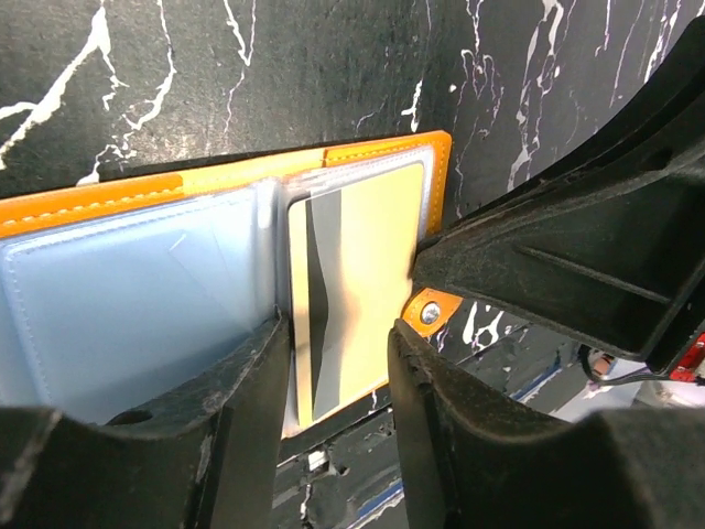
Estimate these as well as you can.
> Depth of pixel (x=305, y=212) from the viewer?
13.3cm
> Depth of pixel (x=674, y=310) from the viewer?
14.5cm
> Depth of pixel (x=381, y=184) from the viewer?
15.0cm
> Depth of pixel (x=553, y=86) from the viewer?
21.0cm
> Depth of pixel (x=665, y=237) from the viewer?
14.6cm
